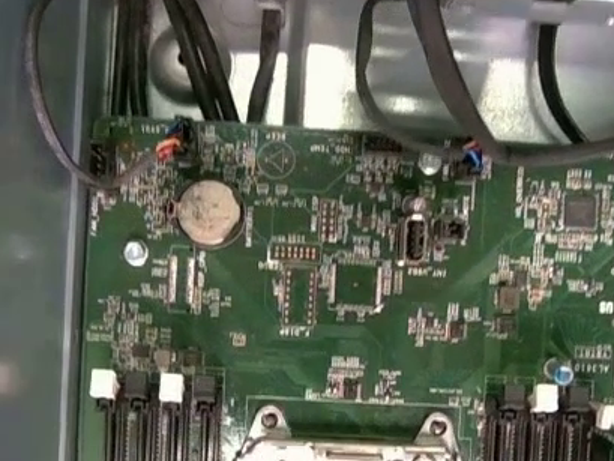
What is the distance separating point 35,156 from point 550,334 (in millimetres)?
167

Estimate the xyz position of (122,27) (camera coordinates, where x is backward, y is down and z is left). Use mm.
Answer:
(-216, -70, 64)

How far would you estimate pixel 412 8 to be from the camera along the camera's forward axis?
132mm

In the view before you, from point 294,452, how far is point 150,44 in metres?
0.149

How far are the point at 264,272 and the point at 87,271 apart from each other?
0.058m

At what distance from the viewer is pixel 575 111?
0.210m

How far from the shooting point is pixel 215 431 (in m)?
0.190

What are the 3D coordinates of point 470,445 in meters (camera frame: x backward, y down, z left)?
(-0.191, 0.072, -0.055)

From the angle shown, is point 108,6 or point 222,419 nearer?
point 222,419

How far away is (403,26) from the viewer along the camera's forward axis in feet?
0.704

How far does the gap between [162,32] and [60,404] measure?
131 mm

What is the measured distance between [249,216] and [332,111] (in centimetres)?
4.9

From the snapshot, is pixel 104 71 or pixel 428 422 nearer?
pixel 428 422

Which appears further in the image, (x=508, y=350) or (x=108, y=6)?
(x=108, y=6)

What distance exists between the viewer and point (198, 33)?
0.683 feet

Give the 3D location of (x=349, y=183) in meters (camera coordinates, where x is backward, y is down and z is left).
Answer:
(-0.198, -0.015, -0.014)

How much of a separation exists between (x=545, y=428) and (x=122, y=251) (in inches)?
5.94

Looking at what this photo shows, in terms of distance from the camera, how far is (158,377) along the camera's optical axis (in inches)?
7.62

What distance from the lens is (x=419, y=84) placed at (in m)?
0.213

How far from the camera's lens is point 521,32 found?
0.213 metres

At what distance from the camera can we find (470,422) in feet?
0.628
